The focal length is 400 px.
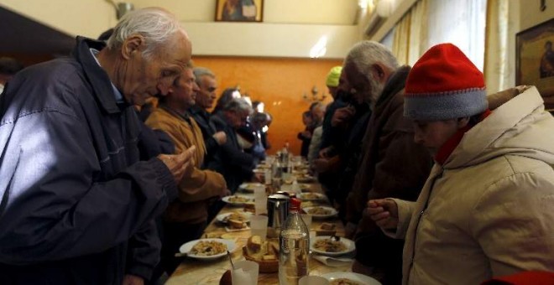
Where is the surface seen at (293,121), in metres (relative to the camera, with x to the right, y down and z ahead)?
(0.37, -0.49, 9.12)

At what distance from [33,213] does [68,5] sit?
595cm

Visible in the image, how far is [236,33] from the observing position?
28.6 ft

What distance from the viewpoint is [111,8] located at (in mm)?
7367

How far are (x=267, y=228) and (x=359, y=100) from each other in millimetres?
987

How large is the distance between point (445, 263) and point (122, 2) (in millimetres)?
8062

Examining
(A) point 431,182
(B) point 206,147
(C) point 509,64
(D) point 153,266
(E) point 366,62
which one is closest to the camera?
(A) point 431,182

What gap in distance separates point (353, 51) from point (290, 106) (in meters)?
6.95

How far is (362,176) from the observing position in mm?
1959

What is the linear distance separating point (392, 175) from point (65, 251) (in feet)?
4.04

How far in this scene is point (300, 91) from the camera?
9000 mm

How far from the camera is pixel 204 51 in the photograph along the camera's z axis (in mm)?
8773

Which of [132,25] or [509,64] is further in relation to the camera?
[509,64]

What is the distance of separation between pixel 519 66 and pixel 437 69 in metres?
1.18

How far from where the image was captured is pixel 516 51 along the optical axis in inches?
82.8

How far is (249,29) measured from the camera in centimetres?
872

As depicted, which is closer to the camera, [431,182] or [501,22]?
[431,182]

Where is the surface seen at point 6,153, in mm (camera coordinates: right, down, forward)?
(-650, 27, 958)

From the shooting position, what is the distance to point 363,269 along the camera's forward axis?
1.58 m

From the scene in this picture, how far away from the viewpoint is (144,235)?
1532mm

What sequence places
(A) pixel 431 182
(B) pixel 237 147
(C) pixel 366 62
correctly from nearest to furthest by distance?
(A) pixel 431 182
(C) pixel 366 62
(B) pixel 237 147

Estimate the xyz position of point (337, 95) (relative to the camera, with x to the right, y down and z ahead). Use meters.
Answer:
(0.57, -0.45, 3.81)

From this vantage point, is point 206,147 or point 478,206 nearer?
point 478,206
